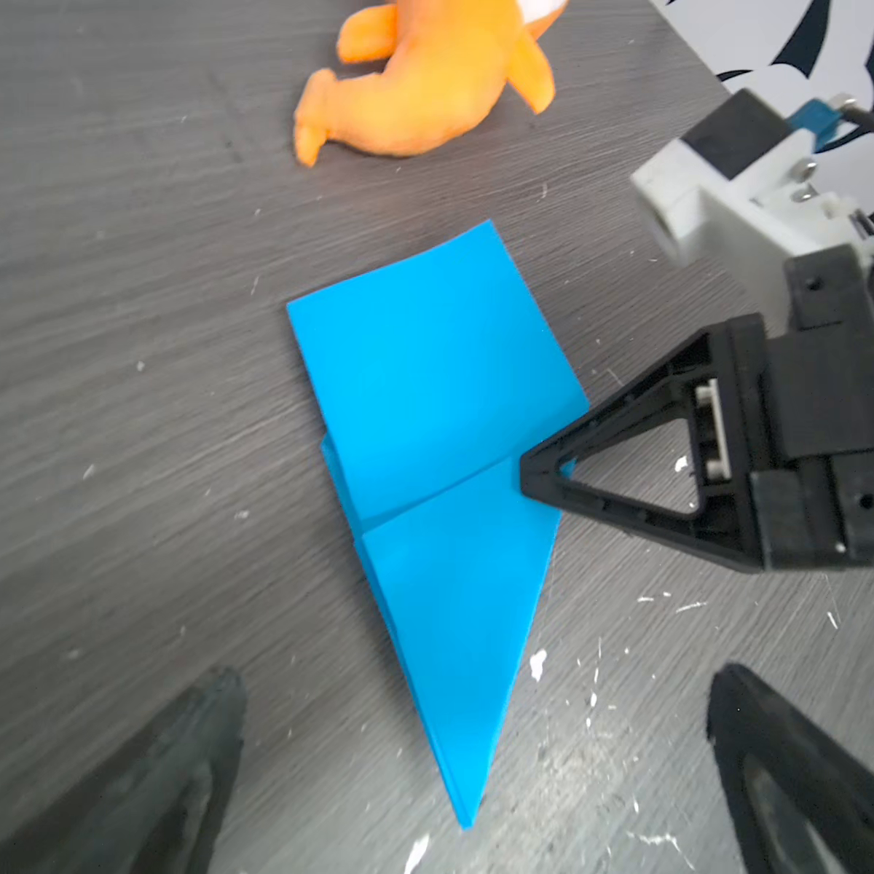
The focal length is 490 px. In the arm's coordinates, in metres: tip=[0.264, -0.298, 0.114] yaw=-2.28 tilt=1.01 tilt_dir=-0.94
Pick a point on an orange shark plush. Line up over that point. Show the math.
Orange shark plush: at (421, 82)
Spot straight below the gripper: (373, 707)
Error right in the picture ~ -0.008 m, after correcting for the viewing angle (in raw pixels, the point is right of the landing spot)
Error up in the picture ~ 0.274 m
Picture right, in the arm's axes = (cos(yaw), sin(yaw)) = (cos(-2.28), sin(-2.28)) = (-0.651, -0.759)
Picture up, in the arm's axes = (-sin(yaw), cos(yaw)) = (0.759, -0.651)
Move = error right * picture right + error up * picture up = -0.008 * (-0.651, -0.759) + 0.274 * (0.759, -0.651) = (0.213, -0.172) m
New position = tip + move = (0.264, -0.298) + (0.213, -0.172) = (0.477, -0.470) m
Distance to move = sqrt(0.213**2 + (-0.172)**2) = 0.274 m
Lined up before the move (within 0.02 m)? 0.274 >= 0.02, so no
